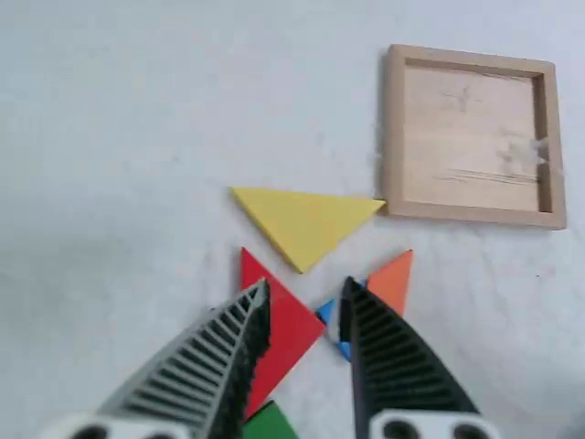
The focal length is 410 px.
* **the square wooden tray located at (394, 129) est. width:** 12.6 cm
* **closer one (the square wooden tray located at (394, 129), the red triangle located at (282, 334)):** the red triangle
